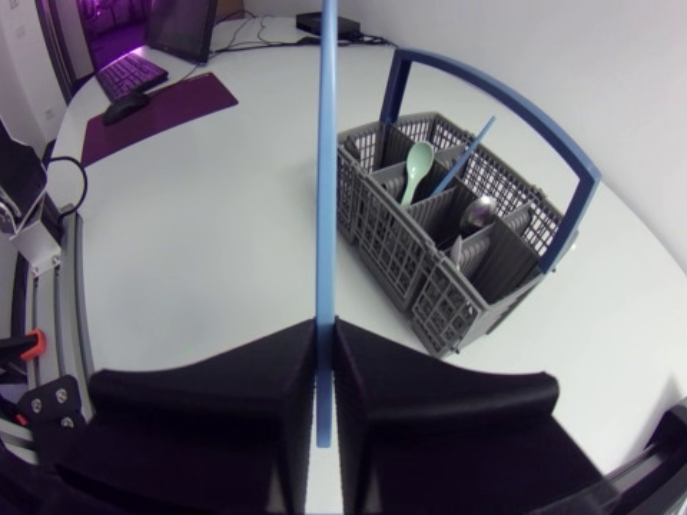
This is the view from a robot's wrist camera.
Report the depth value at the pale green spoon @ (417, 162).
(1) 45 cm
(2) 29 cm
(2)
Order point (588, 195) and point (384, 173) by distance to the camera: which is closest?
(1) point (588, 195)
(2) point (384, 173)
(1)
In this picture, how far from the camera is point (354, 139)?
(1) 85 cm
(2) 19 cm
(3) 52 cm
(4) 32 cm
(4)
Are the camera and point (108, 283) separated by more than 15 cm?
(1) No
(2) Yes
(2)
